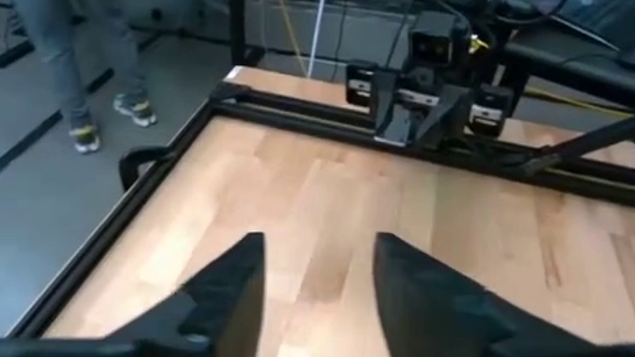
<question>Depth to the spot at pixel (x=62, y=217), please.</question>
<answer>1.746 meters</answer>
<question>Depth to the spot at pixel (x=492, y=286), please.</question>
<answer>0.541 meters</answer>
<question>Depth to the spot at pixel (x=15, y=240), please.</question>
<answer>1.638 meters</answer>
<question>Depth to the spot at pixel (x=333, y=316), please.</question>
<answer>0.491 meters</answer>
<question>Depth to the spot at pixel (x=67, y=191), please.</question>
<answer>1.853 meters</answer>
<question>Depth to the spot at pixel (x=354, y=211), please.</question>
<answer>0.613 meters</answer>
